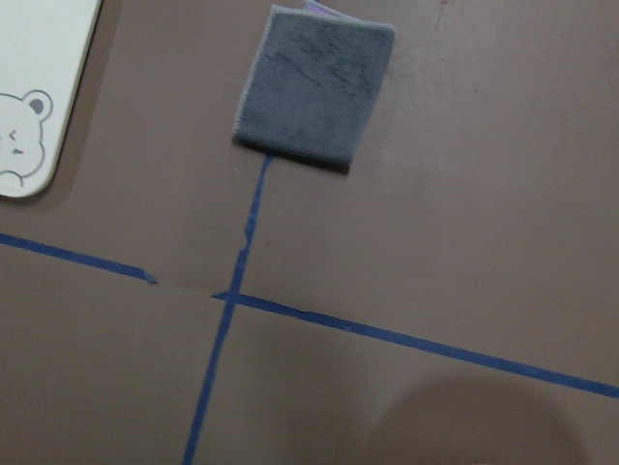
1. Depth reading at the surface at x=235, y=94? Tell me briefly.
About 438 mm from the camera.
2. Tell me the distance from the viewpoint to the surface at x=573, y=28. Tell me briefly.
Its depth is about 422 mm.
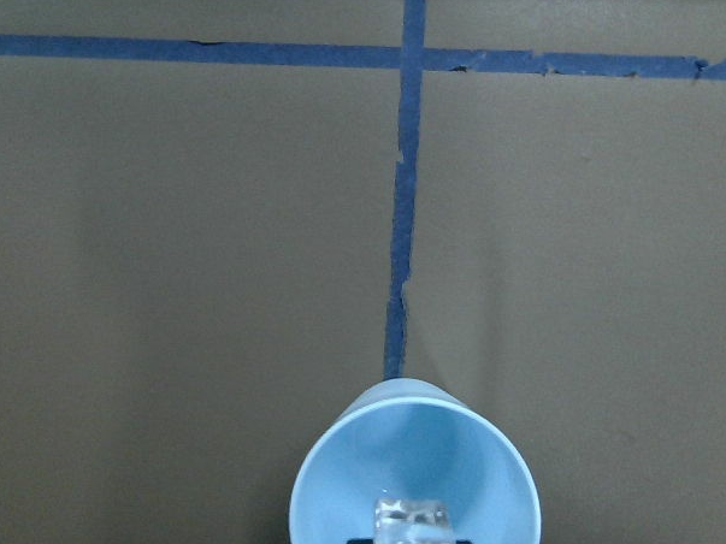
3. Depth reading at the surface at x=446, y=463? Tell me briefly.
About 243 mm from the camera.
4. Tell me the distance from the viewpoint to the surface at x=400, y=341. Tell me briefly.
Its depth is about 253 mm.
